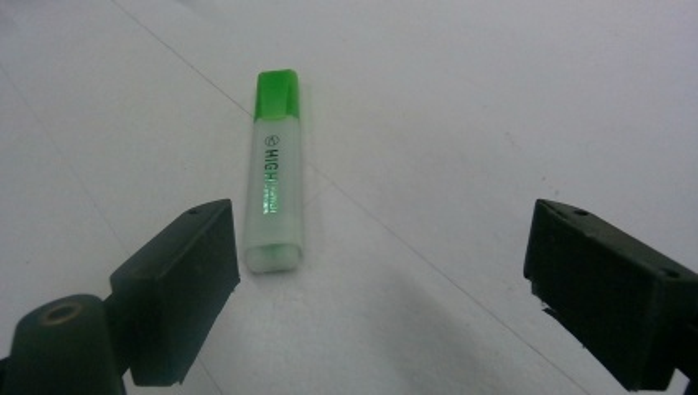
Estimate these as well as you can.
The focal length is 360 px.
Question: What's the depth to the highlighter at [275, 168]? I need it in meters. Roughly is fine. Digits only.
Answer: 0.17

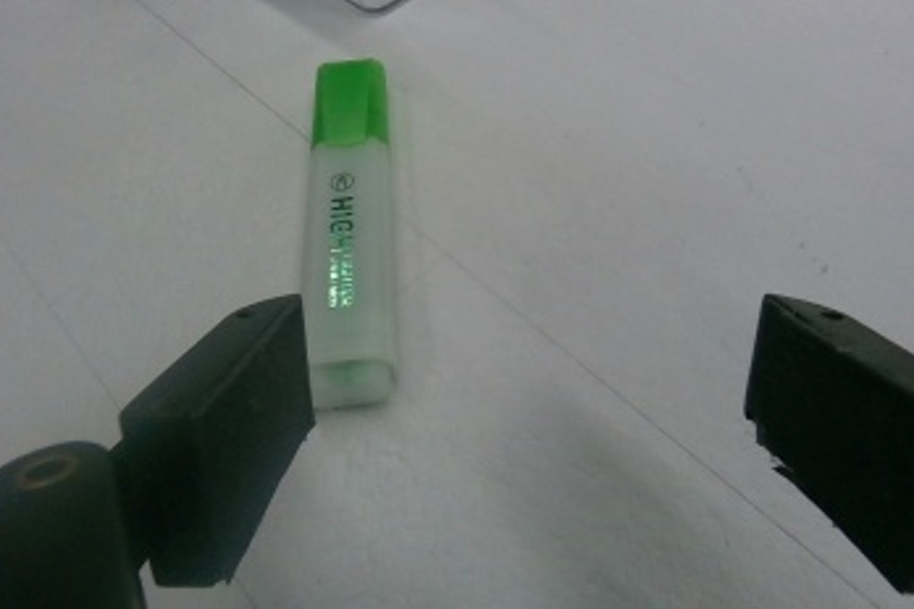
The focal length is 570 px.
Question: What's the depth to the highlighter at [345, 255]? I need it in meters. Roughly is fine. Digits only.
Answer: 0.15

